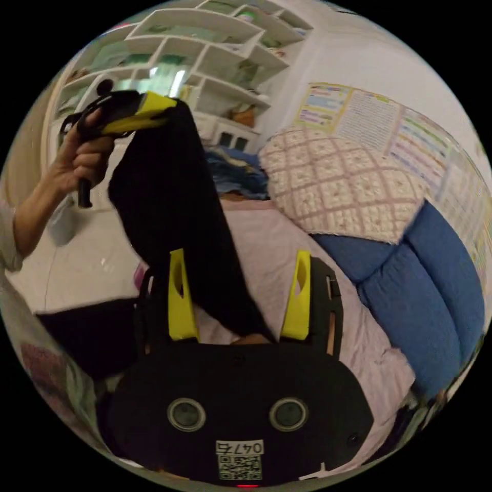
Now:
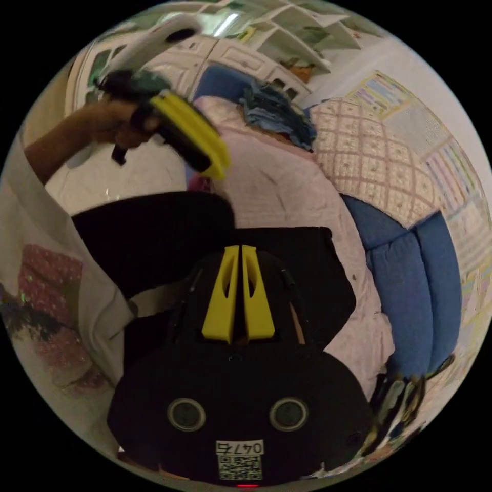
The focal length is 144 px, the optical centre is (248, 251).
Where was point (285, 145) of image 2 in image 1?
[238, 203]
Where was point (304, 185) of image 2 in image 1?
[263, 247]
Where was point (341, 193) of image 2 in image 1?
[310, 234]
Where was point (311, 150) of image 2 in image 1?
[268, 198]
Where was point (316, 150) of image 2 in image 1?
[273, 196]
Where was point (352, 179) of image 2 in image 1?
[317, 213]
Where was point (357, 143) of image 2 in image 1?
[311, 171]
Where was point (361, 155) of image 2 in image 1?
[318, 182]
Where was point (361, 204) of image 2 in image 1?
[335, 238]
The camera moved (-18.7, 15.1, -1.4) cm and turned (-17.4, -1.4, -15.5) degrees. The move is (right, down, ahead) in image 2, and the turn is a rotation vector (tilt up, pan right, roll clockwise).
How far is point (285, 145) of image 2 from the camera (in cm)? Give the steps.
In image 1: (238, 203)
Lens distortion: too large to triangulate
Depth ≈ 88.9 cm
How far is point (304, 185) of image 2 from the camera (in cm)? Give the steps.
In image 1: (263, 247)
Lens distortion: too large to triangulate
Depth ≈ 74.0 cm
